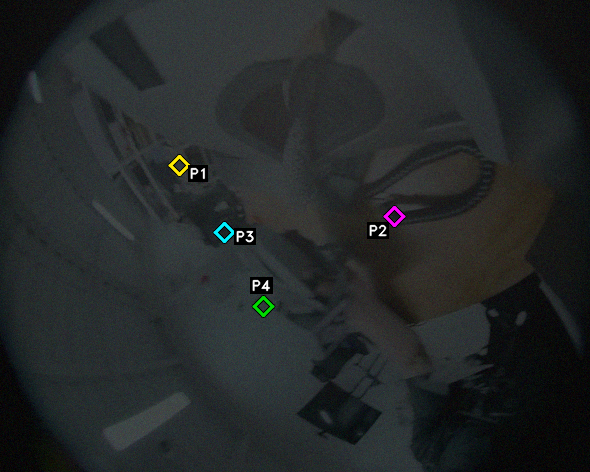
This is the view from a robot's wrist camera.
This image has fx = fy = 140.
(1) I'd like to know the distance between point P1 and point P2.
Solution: 3.12 metres
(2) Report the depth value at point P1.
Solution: 1.91 metres
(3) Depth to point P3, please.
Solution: 2.56 metres
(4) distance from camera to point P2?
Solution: 0.13 metres
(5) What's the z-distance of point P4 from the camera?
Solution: 2.27 metres
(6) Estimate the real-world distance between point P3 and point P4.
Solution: 1.58 metres
